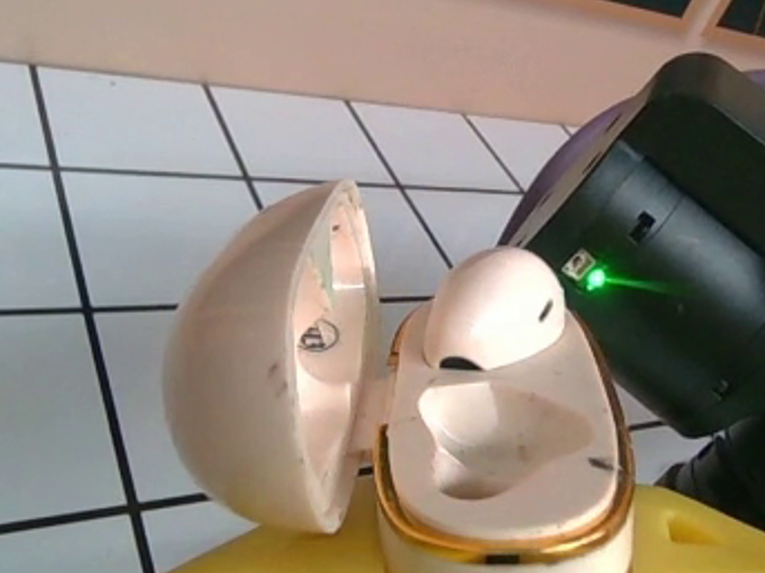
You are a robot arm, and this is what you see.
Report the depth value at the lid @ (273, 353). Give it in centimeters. 6.4 centimeters
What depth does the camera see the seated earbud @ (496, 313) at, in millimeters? 90 millimeters
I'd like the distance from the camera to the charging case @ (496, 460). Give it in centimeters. 8.0 centimeters
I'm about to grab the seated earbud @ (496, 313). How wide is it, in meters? 0.014 meters
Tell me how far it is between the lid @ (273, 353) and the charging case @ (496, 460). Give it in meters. 0.026 meters
